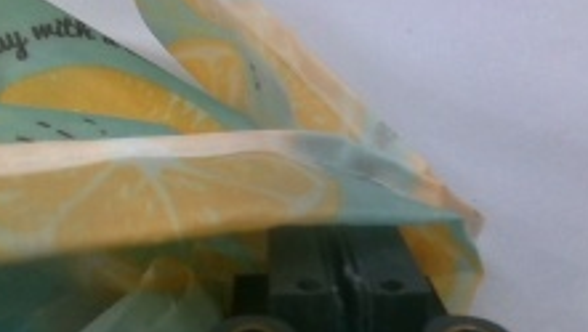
depth of point (496, 309)
(in cm) Format: JSON -> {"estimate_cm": 11.5}
Next: point (448, 224) or point (411, 57), which is closer to the camera? Format: JSON -> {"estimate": "point (448, 224)"}
i need the depth for point (129, 126)
(in cm) Format: JSON -> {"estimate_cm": 12.1}
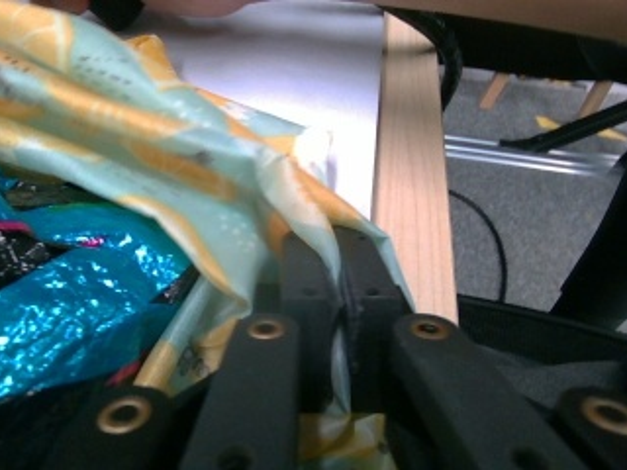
depth of the cloth at (259, 210)
(in cm) Format: JSON -> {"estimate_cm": 12.5}
Next: point (289, 333) or point (355, 239), which is closer to the camera? Format: JSON -> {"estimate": "point (289, 333)"}
i need the depth for point (46, 284)
(in cm) Format: JSON -> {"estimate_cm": 8.0}
